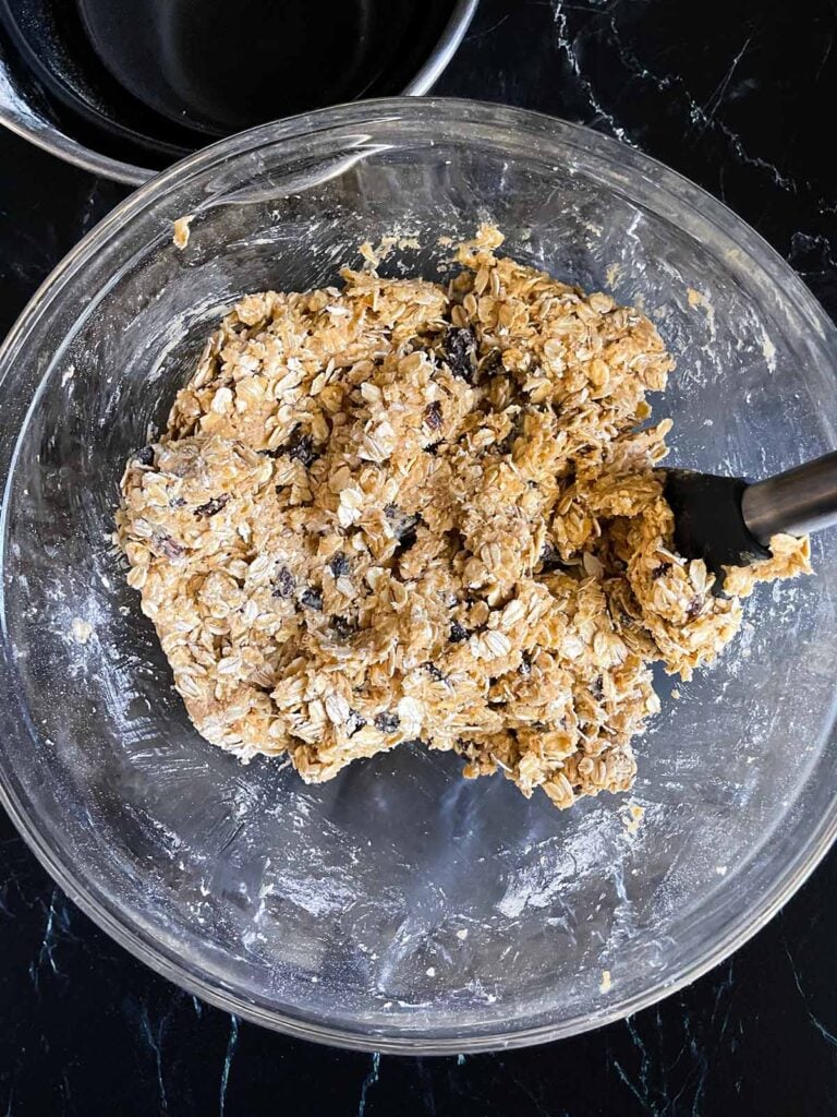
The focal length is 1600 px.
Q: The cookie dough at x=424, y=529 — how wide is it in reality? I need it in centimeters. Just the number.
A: 19.5
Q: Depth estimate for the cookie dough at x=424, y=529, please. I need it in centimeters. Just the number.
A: 45.6
